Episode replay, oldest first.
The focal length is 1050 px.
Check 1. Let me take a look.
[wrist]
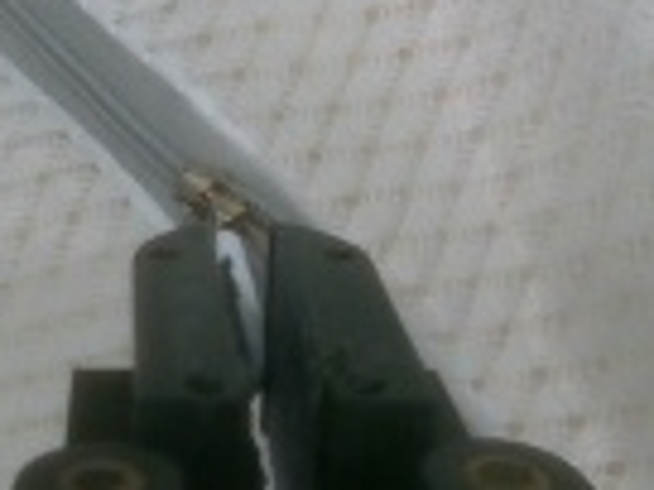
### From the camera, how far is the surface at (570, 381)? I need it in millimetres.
The surface at (570, 381) sits about 142 millimeters away.

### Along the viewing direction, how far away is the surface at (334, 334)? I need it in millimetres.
About 85 millimeters.

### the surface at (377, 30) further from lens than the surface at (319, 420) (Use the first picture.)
Yep.

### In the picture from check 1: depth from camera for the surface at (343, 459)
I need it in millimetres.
Roughly 77 millimeters from the viewpoint.

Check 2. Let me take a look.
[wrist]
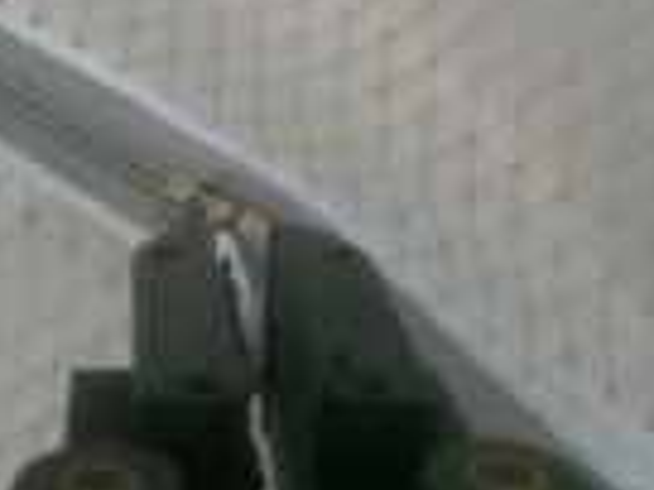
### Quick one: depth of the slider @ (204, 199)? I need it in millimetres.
Roughly 153 millimeters.

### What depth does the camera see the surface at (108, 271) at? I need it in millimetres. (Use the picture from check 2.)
I'd estimate 159 millimeters.

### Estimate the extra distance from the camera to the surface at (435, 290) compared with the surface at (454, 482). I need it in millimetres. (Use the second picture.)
by 78 millimeters

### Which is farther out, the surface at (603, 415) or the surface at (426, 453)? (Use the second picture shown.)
Probably the surface at (603, 415).

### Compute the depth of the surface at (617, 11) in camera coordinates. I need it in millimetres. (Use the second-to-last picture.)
Looks like 147 millimeters.

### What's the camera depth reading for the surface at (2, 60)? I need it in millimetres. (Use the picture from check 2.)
Around 169 millimeters.

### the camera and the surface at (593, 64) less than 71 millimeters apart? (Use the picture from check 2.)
Nope.

